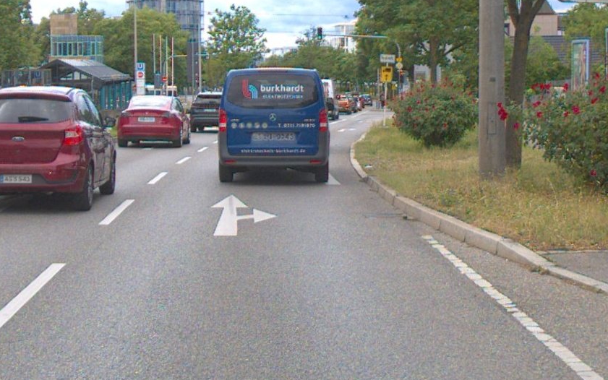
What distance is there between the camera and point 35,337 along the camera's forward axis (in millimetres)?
7271

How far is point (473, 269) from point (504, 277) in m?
0.48

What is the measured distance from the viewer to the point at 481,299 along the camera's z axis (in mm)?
8737

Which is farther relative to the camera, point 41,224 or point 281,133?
point 281,133

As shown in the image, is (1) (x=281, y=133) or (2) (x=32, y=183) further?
(1) (x=281, y=133)

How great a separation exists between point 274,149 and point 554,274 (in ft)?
31.9

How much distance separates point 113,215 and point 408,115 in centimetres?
1505

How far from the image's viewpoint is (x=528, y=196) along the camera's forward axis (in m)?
14.7

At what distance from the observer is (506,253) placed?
10693mm

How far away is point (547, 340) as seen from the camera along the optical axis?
7456mm

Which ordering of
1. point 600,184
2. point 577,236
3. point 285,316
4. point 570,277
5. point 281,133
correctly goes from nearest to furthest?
1. point 285,316
2. point 570,277
3. point 577,236
4. point 600,184
5. point 281,133

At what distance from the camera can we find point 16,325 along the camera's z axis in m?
7.55

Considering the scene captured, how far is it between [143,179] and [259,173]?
217cm

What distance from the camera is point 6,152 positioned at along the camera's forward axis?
13.9 m

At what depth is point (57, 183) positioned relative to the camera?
544 inches

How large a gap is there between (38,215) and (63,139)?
1.04m

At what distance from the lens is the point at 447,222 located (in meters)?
12.8

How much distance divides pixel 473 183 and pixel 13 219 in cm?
615

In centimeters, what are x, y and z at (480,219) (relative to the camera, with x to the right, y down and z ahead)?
(182, 29, 1222)

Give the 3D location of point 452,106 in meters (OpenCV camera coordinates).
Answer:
(3.49, -1.87, 27.57)

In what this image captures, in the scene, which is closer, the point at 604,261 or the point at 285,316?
the point at 285,316

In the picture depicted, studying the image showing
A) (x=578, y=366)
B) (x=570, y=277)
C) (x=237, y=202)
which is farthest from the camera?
(x=237, y=202)

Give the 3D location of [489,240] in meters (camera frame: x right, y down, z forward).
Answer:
(1.76, 0.45, 11.20)
